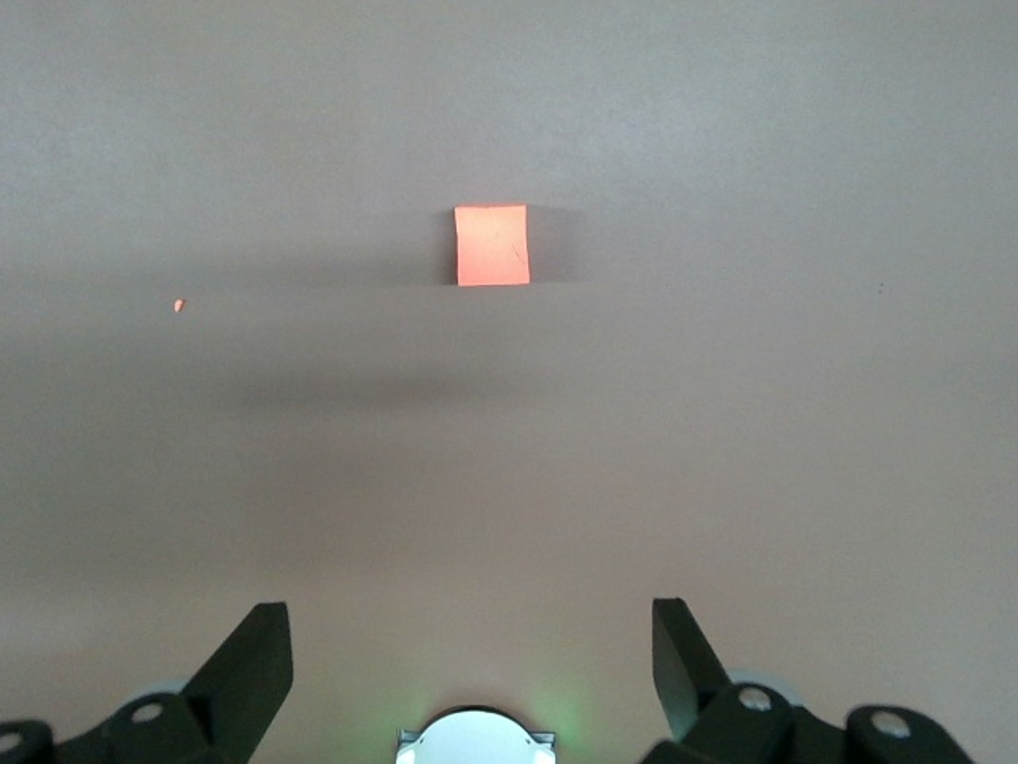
1. To pick up the orange block, how wide is it across? No need to be exact.
2 inches
